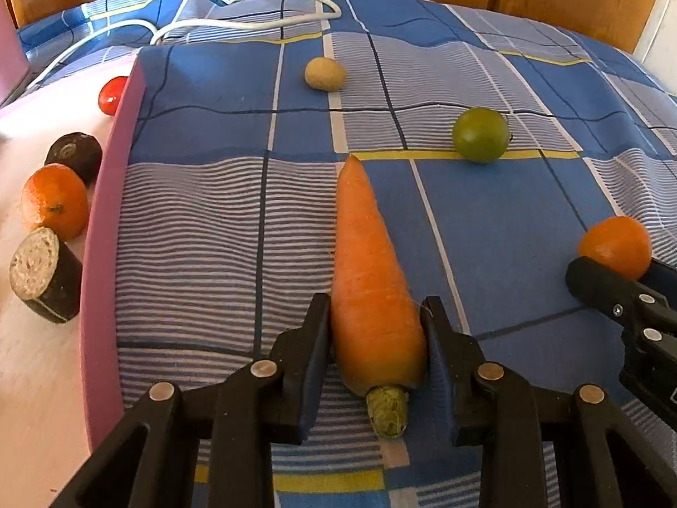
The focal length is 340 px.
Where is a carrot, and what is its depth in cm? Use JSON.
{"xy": [376, 327], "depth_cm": 9.7}
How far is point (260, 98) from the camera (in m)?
0.21
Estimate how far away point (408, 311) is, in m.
0.10
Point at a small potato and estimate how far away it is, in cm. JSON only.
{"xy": [323, 73], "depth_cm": 21.5}
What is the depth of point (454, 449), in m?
0.09
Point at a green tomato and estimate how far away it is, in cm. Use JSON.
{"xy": [481, 136], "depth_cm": 17.7}
